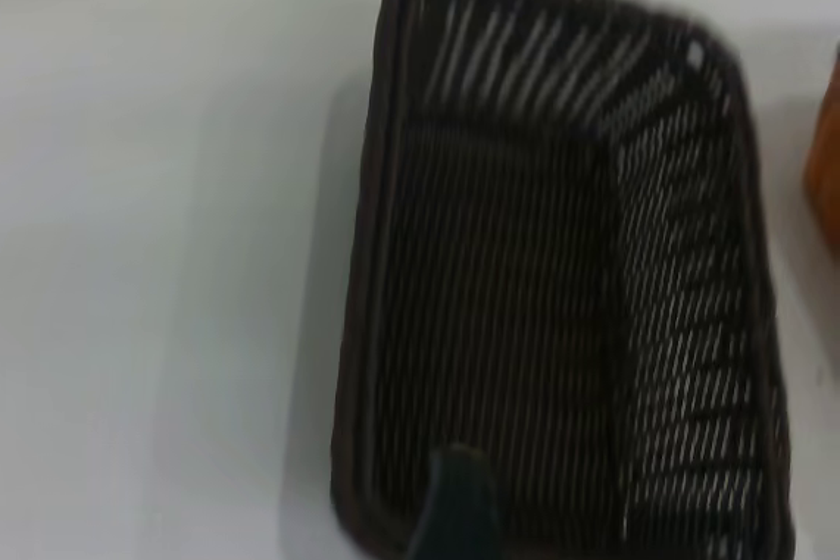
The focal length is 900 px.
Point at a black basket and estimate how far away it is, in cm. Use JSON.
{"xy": [559, 309], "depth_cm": 49.3}
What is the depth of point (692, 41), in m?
0.474
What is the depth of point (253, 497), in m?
0.432
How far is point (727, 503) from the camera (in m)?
0.400
